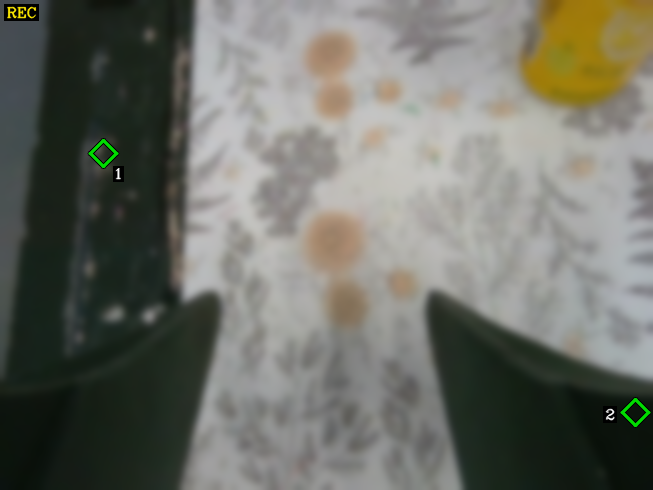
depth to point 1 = 32.5 centimetres
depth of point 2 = 5.0 centimetres
